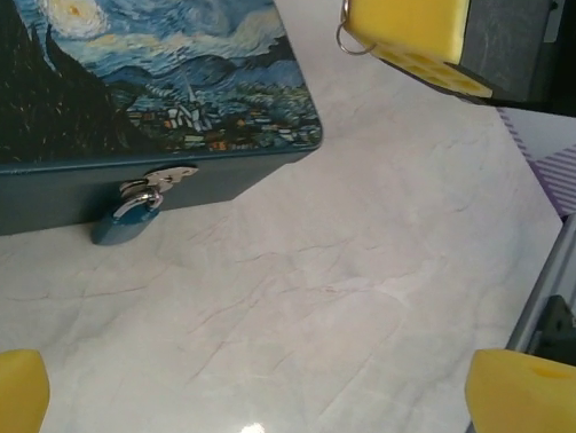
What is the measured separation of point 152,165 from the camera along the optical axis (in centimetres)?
15.7

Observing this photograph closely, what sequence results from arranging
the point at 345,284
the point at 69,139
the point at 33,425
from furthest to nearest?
the point at 345,284 > the point at 69,139 > the point at 33,425

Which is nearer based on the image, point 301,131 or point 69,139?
point 69,139

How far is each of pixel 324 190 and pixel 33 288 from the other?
0.20 meters

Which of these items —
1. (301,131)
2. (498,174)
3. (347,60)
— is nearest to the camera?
(301,131)

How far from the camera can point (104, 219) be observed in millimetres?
194

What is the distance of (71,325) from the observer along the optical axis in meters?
0.19

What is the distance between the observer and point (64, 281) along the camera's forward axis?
0.19 metres

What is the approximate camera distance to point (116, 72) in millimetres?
156

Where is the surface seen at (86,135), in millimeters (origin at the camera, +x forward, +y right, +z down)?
(141, -66, -26)

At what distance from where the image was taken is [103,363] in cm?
19.2

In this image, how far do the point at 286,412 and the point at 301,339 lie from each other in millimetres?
42

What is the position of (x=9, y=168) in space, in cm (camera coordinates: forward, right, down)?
(12.2, -8.0, -1.4)

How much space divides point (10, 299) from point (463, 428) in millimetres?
311

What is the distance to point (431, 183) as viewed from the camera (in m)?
0.43

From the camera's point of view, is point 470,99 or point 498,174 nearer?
point 470,99

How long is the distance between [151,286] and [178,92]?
3.86 inches

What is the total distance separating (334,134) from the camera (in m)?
0.36

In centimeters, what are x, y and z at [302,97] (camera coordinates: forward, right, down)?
(22.2, 0.7, -5.9)

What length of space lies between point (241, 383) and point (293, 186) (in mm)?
134

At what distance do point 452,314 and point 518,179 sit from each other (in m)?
0.28

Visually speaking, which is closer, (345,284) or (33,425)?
(33,425)

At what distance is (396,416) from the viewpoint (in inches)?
11.68
